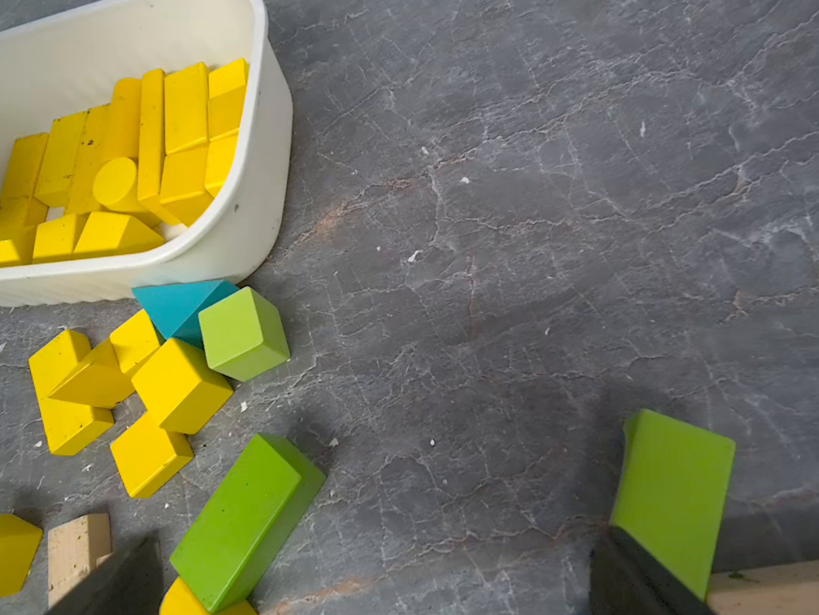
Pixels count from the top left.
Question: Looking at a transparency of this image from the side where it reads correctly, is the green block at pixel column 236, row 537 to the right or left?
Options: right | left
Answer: left

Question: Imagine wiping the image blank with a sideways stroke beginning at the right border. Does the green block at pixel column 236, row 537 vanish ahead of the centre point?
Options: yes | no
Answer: no

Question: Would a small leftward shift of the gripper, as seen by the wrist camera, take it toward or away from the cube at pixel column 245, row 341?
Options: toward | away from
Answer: toward

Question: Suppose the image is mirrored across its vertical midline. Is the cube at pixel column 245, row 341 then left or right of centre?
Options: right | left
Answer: right

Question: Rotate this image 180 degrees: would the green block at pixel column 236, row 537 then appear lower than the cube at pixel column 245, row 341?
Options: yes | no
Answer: no

